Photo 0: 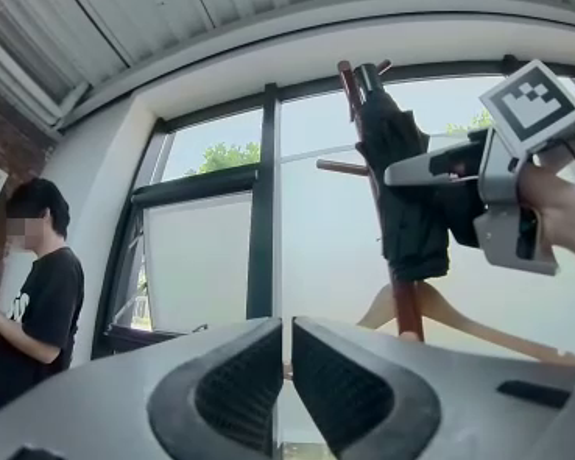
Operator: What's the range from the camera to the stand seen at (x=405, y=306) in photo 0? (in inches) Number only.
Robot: 9.9
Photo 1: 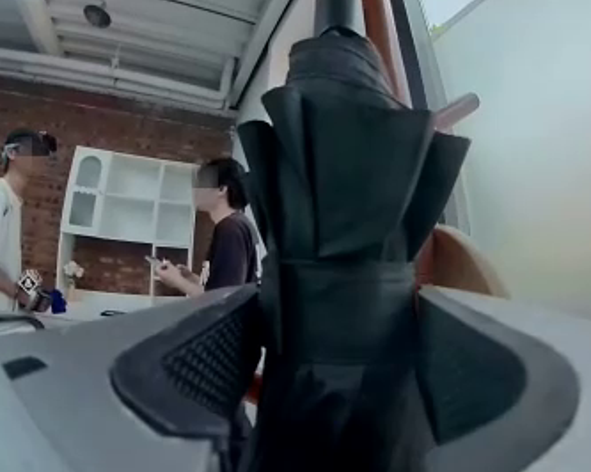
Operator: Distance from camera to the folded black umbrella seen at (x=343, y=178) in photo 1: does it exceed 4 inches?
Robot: no
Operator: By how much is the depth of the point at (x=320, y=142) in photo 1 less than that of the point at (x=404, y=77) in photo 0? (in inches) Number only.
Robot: 42.6
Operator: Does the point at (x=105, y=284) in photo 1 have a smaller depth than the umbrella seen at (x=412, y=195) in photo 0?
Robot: no
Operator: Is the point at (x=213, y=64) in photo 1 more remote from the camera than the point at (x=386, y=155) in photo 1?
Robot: yes
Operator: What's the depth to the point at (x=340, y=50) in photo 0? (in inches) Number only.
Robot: 43.5
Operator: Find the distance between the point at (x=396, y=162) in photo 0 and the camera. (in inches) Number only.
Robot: 8.8
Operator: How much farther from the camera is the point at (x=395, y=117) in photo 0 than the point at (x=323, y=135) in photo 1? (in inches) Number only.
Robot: 6.6
